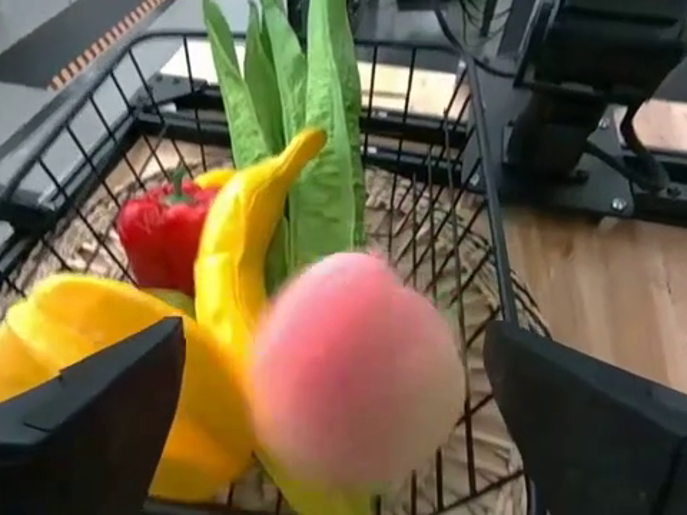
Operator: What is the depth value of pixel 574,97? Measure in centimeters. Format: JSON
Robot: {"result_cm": 31.9}
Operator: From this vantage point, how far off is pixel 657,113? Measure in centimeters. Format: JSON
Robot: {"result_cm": 43.3}
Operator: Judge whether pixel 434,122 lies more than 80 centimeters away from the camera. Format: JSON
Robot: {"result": false}
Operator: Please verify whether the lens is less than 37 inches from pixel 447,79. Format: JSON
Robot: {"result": true}
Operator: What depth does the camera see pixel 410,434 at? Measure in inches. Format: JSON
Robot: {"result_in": 6.0}
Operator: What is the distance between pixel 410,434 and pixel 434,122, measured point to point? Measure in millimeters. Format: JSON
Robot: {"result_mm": 320}
